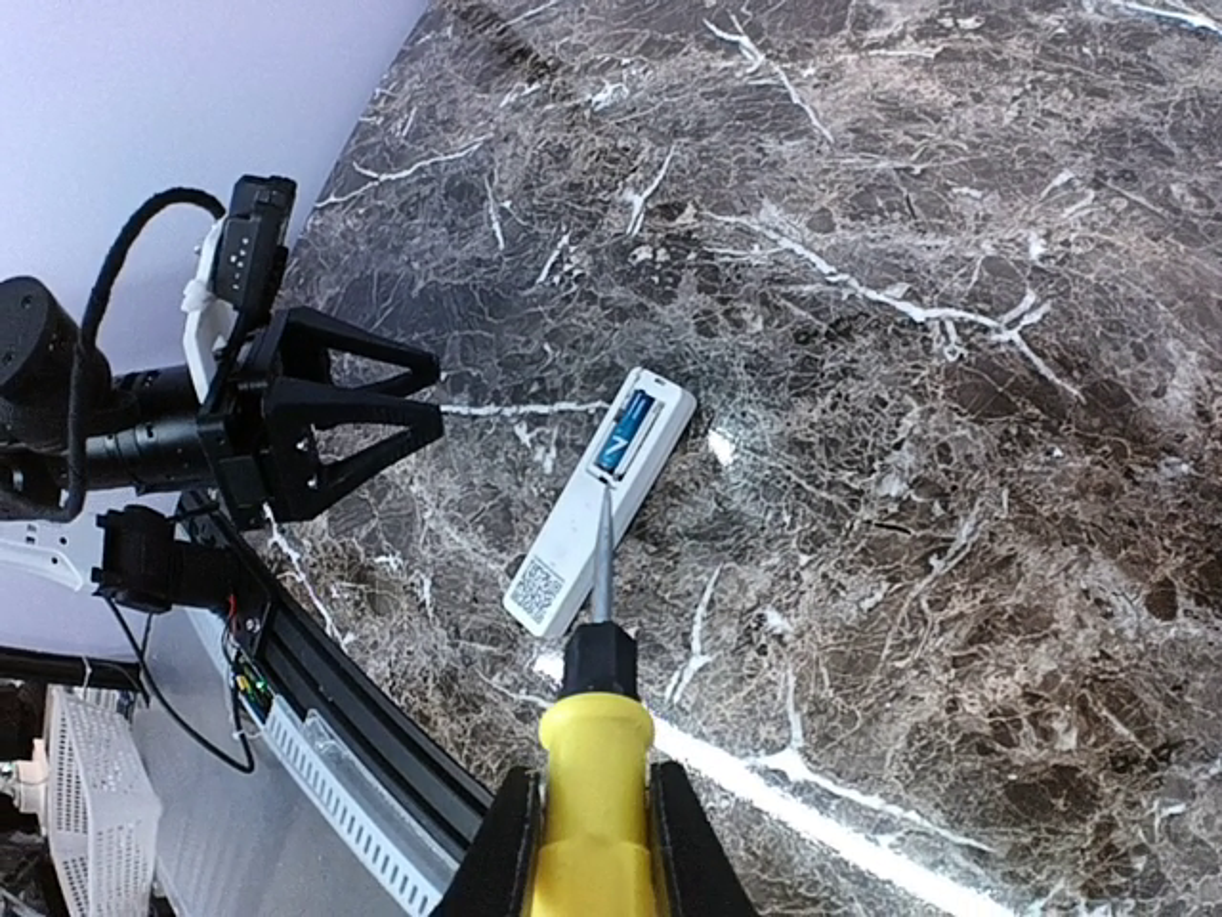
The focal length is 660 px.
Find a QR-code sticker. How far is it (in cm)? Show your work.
Location: (541, 581)
Edges: (523, 610), (549, 567)
Apparent size = sqrt((549 - 523)^2 + (610 - 567)^2) = 50 px
Actual size ≈ 2.7 cm
Distance from the camera = focal length * actual size / apparent size = 660 * 2.7 / 50 = 35.6 cm
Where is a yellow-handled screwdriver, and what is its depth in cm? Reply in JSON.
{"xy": [598, 738], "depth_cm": 9.1}
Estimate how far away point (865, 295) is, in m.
0.297
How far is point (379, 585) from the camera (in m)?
0.444
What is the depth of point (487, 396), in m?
0.426
